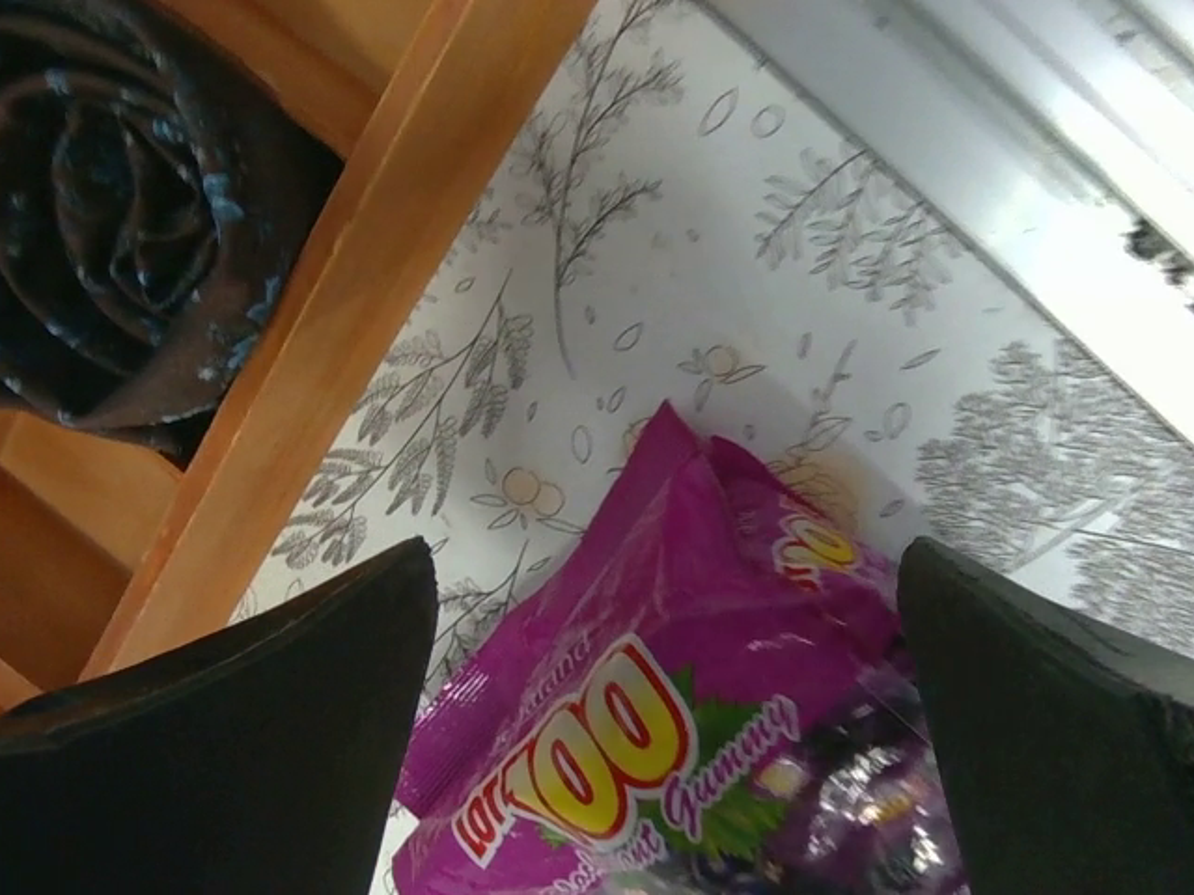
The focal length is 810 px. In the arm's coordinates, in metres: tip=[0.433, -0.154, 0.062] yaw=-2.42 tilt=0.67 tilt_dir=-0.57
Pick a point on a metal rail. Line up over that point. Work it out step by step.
Metal rail: at (1178, 243)
Spot straight below the gripper: (678, 535)
Offset right in the picture ≈ 0.098 m
Offset up in the picture ≈ 0.056 m
Picture right, in the arm's axes = (cos(yaw), sin(yaw)) = (cos(-2.42), sin(-2.42)) = (-0.751, -0.661)
Picture up, in the arm's axes = (-sin(yaw), cos(yaw)) = (0.661, -0.751)
Move = offset right · picture right + offset up · picture up = 0.098 · (-0.751, -0.661) + 0.056 · (0.661, -0.751) = (-0.037, -0.107) m
Goal = tip + move = (0.433, -0.154) + (-0.037, -0.107) = (0.396, -0.261) m
Distance to move = √((-0.037)² + (-0.107)²) = 0.113 m
Lined up before moving (within 0.02 m)? 0.113 ≥ 0.02, so no
